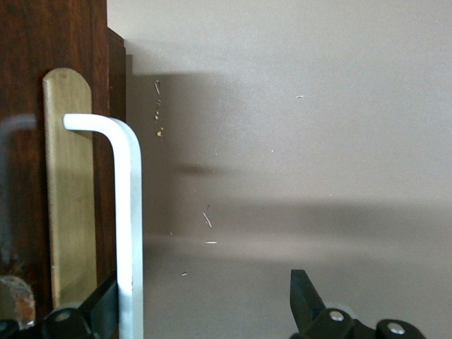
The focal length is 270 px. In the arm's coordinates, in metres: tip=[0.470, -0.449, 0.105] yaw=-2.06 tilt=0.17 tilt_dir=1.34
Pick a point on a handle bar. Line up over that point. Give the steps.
Handle bar: at (131, 212)
Going straight down, the gripper lands at: (236, 219)
Gap right in the picture: about -0.025 m
Gap up in the picture: about 0.050 m
Picture right, in the arm's axes = (cos(yaw), sin(yaw)) = (cos(-2.06), sin(-2.06)) = (-0.470, -0.883)
Picture up, in the arm's axes = (-sin(yaw), cos(yaw)) = (0.883, -0.470)
Move = gap right * picture right + gap up * picture up = -0.025 * (-0.470, -0.883) + 0.050 * (0.883, -0.470) = (0.056, -0.001) m
New position = tip + move = (0.470, -0.449) + (0.056, -0.001) = (0.526, -0.450) m
Distance to move = sqrt(0.056^2 + (-0.001)^2) = 0.056 m
Lined up already (within 0.02 m)? 0.056 >= 0.02, so no
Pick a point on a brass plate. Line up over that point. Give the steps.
Brass plate: at (70, 198)
Going straight down, the gripper lands at: (236, 219)
Gap right in the picture: about -0.065 m
Gap up in the picture: about 0.054 m
Picture right, in the arm's axes = (cos(yaw), sin(yaw)) = (cos(-2.06), sin(-2.06)) = (-0.470, -0.883)
Picture up, in the arm's axes = (-sin(yaw), cos(yaw)) = (0.883, -0.470)
Move = gap right * picture right + gap up * picture up = -0.065 * (-0.470, -0.883) + 0.054 * (0.883, -0.470) = (0.078, 0.032) m
New position = tip + move = (0.470, -0.449) + (0.078, 0.032) = (0.548, -0.417) m
Distance to move = sqrt(0.078^2 + 0.032^2) = 0.084 m
Lined up already (within 0.02 m)? 0.084 >= 0.02, so no
